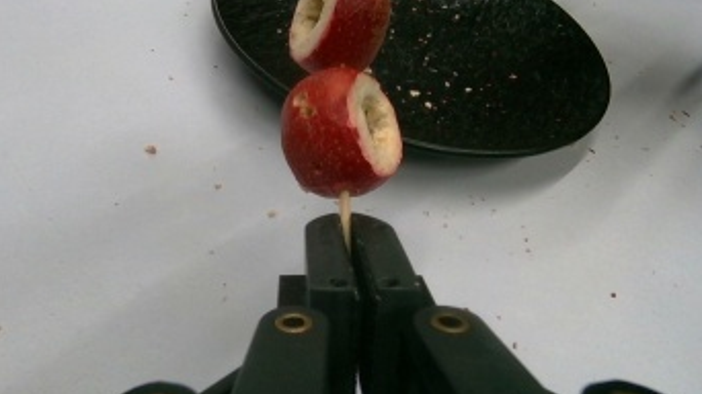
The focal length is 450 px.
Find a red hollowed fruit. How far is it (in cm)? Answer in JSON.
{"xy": [339, 128], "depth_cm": 8.2}
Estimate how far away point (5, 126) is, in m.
0.176
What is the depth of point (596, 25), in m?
0.314
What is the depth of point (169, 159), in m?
0.178
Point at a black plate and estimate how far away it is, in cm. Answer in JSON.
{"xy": [491, 72], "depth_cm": 23.5}
